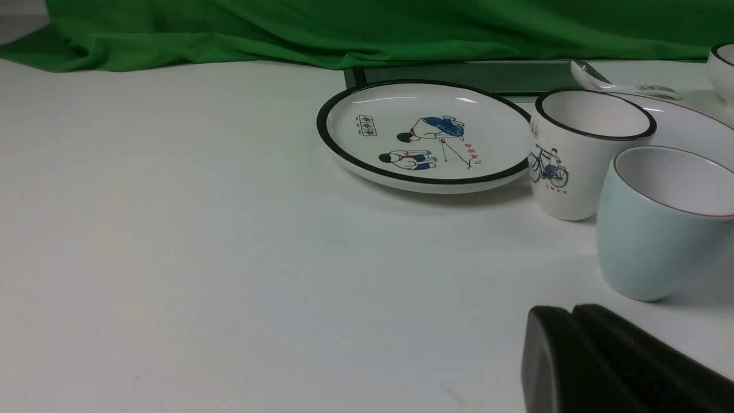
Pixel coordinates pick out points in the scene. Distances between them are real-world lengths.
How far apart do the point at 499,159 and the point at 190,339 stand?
0.275m

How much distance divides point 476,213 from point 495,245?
0.119ft

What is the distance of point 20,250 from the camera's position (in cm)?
32.5

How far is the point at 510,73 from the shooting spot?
0.595 meters

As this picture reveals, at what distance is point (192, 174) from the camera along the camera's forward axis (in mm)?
404

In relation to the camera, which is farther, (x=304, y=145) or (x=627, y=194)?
(x=304, y=145)

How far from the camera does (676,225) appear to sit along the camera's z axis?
0.861 ft

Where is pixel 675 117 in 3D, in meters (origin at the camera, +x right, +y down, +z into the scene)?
(0.284, -0.088, 0.481)

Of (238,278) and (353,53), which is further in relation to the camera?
(353,53)

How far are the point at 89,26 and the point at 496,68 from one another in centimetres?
45.6

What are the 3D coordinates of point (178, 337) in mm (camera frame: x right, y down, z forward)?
(-101, 66, 277)

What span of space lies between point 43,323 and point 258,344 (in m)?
0.117

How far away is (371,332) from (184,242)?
141 millimetres

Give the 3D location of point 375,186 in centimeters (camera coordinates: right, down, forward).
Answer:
(0.6, -2.1, 40.3)

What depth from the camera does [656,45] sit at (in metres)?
0.651

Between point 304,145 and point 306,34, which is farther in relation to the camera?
point 306,34

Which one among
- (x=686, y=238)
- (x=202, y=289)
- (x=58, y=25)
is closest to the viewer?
(x=686, y=238)

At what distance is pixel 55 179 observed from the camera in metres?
0.389

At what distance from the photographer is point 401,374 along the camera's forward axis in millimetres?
265

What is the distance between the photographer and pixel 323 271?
0.323m

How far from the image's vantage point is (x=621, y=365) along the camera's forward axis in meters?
0.095

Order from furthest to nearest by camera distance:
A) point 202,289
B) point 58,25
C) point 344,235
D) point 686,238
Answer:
point 58,25 → point 344,235 → point 202,289 → point 686,238

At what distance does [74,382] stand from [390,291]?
17.0cm
